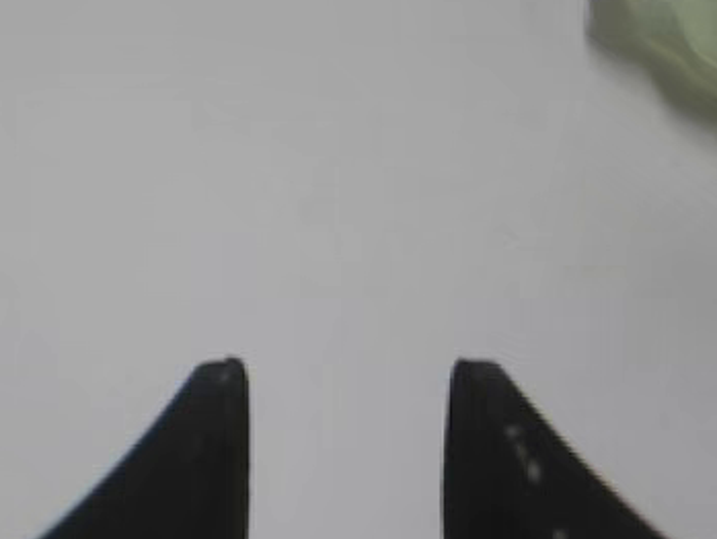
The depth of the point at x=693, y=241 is 0.464 m.
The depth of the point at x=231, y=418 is 0.104 m.
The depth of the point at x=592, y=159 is 0.489 m.
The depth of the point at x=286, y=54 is 0.514 m.
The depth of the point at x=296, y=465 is 0.379 m.
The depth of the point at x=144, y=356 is 0.399 m.
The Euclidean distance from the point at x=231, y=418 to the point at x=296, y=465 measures 0.281 m.
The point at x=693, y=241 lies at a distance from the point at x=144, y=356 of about 0.248 m.
